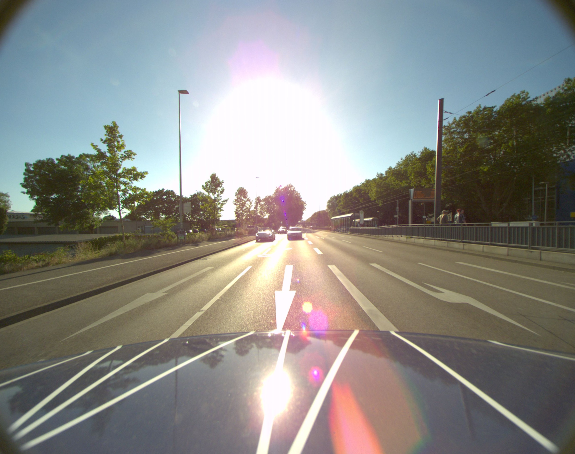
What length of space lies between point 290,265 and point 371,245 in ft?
30.9

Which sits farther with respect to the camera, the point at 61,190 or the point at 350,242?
the point at 61,190

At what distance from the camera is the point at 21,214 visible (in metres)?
57.0

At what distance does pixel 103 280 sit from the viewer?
20.1 feet

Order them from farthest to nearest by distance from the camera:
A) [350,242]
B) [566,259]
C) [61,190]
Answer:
[61,190] > [350,242] > [566,259]

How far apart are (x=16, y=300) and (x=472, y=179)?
44462 mm

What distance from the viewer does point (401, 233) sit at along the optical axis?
1551cm

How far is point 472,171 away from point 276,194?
2266 inches

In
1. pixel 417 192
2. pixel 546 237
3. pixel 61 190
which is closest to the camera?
pixel 546 237

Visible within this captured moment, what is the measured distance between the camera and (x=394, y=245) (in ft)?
47.7

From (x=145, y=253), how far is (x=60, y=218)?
3132 centimetres

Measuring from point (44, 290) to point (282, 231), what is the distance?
36216mm

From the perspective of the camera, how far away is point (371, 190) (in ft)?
199

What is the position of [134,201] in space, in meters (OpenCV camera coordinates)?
(-8.90, -1.60, 11.65)

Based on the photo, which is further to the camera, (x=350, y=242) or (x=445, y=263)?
(x=350, y=242)

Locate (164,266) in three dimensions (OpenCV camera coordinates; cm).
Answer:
(-505, 151, 818)

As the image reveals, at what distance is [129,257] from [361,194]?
247ft

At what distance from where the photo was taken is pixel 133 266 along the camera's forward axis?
8073 millimetres

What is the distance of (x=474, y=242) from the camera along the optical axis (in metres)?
9.28

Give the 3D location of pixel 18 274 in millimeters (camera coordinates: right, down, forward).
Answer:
(-8896, 1477, 6660)

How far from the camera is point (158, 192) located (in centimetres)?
7509

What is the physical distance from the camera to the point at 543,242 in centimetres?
666
